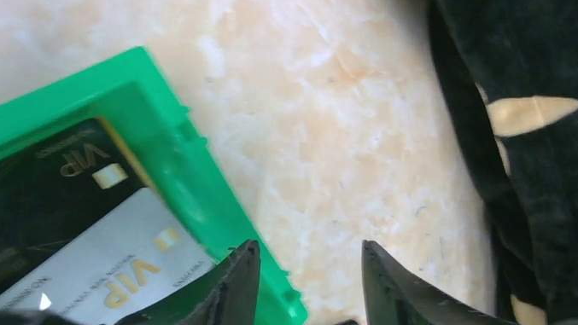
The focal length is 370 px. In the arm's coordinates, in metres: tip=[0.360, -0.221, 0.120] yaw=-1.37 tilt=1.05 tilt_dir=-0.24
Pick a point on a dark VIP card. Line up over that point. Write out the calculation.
Dark VIP card: at (26, 204)
Spot straight below the gripper: (210, 236)
Error right in the image ≈ -0.094 m
Error up in the image ≈ 0.018 m
Image right, in the arm's axes = (cos(yaw), sin(yaw)) = (cos(-1.37), sin(-1.37)) = (0.199, -0.980)
Image up, in the arm's axes = (-sin(yaw), cos(yaw)) = (0.980, 0.199)
Move = error right × image right + error up × image up = -0.094 × (0.199, -0.980) + 0.018 × (0.980, 0.199) = (-0.001, 0.096) m
Target = tip + move = (0.360, -0.221) + (-0.001, 0.096) = (0.359, -0.125) m
Length of the move = √((-0.001)² + 0.096²) = 0.096 m
Already lined up (within 0.02 m)? 0.096 ≥ 0.02, so no
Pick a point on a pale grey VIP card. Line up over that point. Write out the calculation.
Pale grey VIP card: at (134, 258)
Spot straight below the gripper: (210, 236)
Error right in the image ≈ -0.051 m
Error up in the image ≈ -0.007 m
Image right, in the arm's axes = (cos(yaw), sin(yaw)) = (cos(-1.37), sin(-1.37)) = (0.199, -0.980)
Image up, in the arm's axes = (-sin(yaw), cos(yaw)) = (0.980, 0.199)
Move = error right × image right + error up × image up = -0.051 × (0.199, -0.980) + (-0.007) × (0.980, 0.199) = (-0.017, 0.049) m
Target = tip + move = (0.360, -0.221) + (-0.017, 0.049) = (0.343, -0.172) m
Length of the move = √((-0.017)² + 0.049²) = 0.052 m
Already lined up (within 0.02 m)? 0.052 ≥ 0.02, so no
